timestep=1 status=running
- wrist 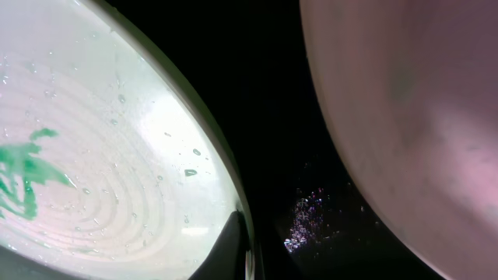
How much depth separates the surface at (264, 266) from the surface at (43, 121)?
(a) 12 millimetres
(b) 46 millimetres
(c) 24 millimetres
(b)
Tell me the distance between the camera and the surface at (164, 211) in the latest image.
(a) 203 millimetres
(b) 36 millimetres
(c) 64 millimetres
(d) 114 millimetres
(d)
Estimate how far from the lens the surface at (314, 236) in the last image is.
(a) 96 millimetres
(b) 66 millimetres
(a)
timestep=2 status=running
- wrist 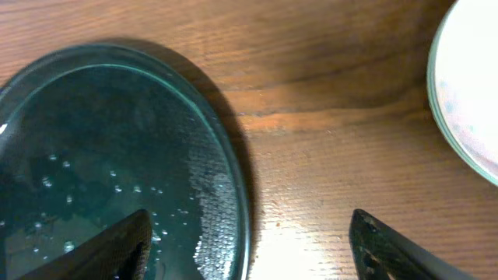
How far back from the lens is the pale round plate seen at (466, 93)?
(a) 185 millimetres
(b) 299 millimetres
(a)
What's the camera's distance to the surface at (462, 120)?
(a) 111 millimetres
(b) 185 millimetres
(b)
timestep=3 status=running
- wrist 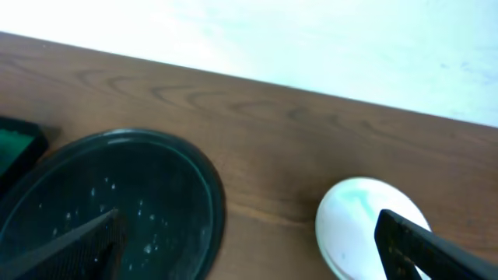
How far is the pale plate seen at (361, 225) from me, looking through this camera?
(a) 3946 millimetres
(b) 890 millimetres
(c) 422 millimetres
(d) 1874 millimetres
(c)
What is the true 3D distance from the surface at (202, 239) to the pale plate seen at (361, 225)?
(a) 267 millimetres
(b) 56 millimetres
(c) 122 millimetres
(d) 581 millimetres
(a)
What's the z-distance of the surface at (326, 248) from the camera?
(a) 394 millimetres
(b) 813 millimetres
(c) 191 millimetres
(a)
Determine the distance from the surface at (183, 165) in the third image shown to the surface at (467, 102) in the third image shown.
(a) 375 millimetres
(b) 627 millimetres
(b)
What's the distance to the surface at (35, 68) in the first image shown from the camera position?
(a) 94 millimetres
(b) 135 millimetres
(a)
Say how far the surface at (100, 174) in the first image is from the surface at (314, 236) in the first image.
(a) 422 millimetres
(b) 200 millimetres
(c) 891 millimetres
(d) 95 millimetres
(d)
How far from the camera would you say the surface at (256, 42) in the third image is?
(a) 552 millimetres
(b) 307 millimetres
(a)
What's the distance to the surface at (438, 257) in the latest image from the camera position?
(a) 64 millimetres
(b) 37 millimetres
(a)
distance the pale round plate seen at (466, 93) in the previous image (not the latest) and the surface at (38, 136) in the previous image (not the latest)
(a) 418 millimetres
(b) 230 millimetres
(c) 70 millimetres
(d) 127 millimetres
(a)
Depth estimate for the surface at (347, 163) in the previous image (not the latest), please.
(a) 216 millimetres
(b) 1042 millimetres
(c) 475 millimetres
(a)
